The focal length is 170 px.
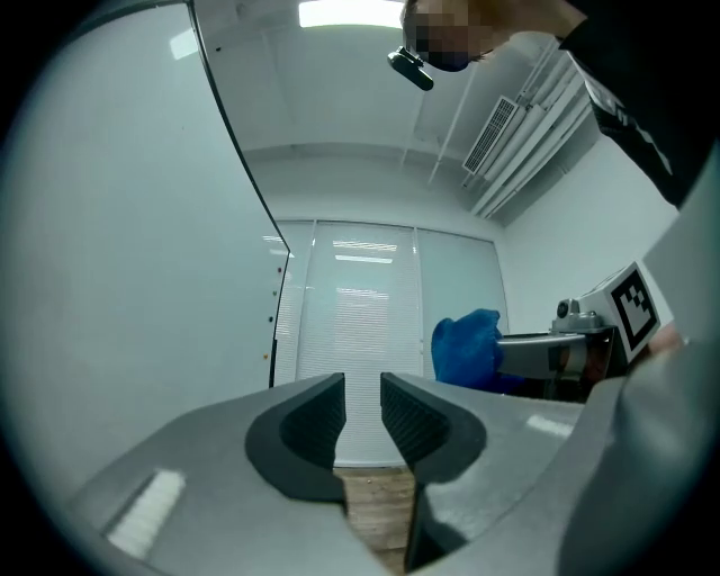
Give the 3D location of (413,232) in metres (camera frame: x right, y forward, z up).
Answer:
(0.525, 1.666, 0.594)

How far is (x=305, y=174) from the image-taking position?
5.841 ft

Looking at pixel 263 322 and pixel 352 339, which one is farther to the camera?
pixel 352 339

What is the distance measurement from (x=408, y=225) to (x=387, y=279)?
63.9cm

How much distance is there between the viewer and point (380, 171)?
183.9cm

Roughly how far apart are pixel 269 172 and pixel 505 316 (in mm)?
3321

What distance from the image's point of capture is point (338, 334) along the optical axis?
4.621 feet

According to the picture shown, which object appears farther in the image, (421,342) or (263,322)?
(421,342)

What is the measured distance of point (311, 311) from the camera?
1.443 m

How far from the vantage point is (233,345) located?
0.529 meters

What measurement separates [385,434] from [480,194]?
9.451ft

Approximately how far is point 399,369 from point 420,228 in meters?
1.401

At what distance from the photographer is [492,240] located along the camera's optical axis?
1711 millimetres

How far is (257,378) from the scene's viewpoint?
2.299 ft

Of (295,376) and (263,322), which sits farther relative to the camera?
(295,376)

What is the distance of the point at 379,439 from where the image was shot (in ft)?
3.925

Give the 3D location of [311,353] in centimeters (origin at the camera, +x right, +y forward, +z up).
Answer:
(-44.0, 135.9, -54.9)

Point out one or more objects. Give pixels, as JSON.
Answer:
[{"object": "cloth", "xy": [466, 349]}]
